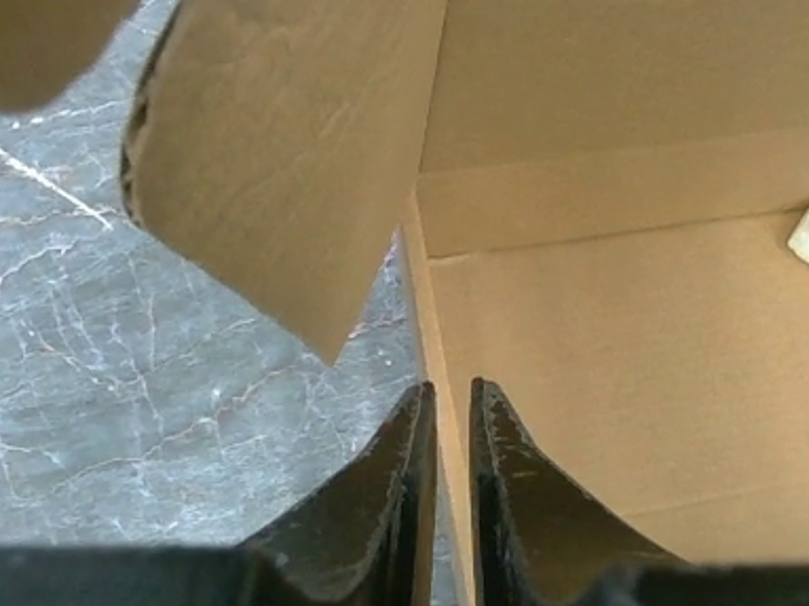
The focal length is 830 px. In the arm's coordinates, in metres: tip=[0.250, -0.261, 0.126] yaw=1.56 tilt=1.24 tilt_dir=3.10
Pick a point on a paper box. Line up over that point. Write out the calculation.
Paper box: pixel (607, 26)
Going straight down, the gripper lands at: (425, 492)
Gap right in the image ≈ 0.032 m
Gap up in the image ≈ 0.079 m
Image right, in the arm's axes = (cos(yaw), sin(yaw)) = (cos(1.56), sin(1.56)) = (0.011, 1.000)
Image up, in the arm's axes = (-sin(yaw), cos(yaw)) = (-1.000, 0.011)
Move = gap right * image right + gap up * image up = 0.032 * (0.011, 1.000) + 0.079 * (-1.000, 0.011) = (-0.079, 0.033) m
Goal = tip + move = (0.250, -0.261) + (-0.079, 0.033) = (0.171, -0.228) m
Distance to move = sqrt((-0.079)^2 + 0.033^2) = 0.086 m
Lined up already (within 0.02 m)? 0.086 >= 0.02, so no
